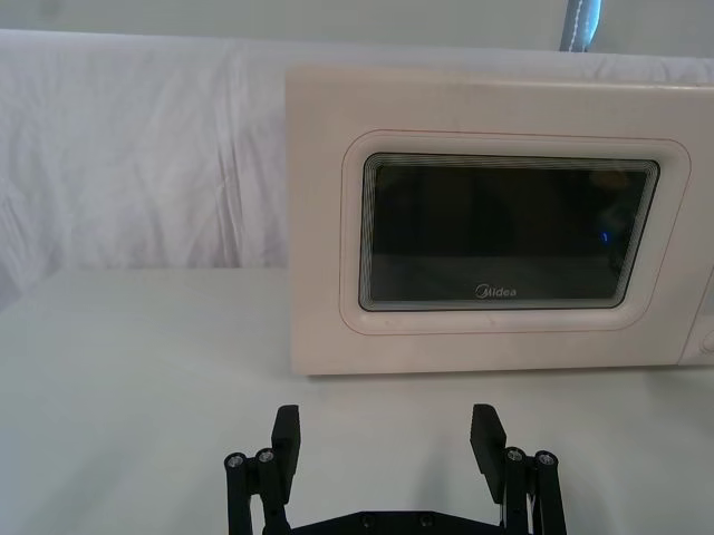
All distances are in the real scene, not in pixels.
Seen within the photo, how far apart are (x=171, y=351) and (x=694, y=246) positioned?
479 mm

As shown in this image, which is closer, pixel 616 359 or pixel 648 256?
pixel 648 256

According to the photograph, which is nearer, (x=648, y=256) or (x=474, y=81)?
(x=474, y=81)

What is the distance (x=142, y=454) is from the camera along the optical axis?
317 millimetres

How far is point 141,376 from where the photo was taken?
0.400 m

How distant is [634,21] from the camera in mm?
873

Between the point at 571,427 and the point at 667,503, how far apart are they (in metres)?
0.075

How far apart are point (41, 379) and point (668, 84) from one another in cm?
56.0

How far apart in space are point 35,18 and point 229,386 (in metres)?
0.781

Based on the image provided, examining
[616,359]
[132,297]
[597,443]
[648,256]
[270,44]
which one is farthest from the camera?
[270,44]

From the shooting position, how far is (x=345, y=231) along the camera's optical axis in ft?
1.066

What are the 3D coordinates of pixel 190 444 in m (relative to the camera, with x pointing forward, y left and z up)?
(0.327, 0.127, -0.131)

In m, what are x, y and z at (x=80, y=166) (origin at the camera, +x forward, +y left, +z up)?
(0.618, 0.394, 0.144)

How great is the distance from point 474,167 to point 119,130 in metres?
0.518

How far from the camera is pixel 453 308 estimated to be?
0.369 metres

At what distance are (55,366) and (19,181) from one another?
359 mm

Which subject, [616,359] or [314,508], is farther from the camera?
[616,359]

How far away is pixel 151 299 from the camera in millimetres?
537

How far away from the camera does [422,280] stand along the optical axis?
356mm

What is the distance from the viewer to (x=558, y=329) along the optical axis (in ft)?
1.249

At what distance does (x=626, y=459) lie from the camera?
319 mm

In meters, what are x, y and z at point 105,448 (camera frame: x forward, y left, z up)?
(0.321, 0.187, -0.132)

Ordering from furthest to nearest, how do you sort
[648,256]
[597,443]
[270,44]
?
[270,44], [648,256], [597,443]
